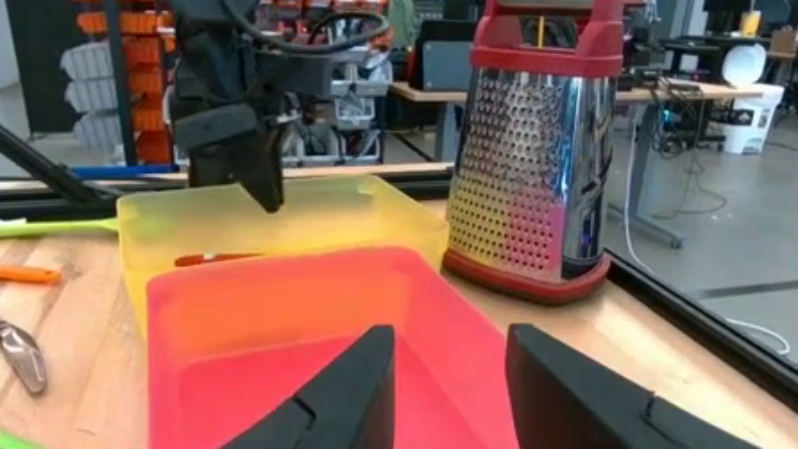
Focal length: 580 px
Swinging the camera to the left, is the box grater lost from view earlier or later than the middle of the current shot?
earlier

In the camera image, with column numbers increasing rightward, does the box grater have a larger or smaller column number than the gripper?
larger

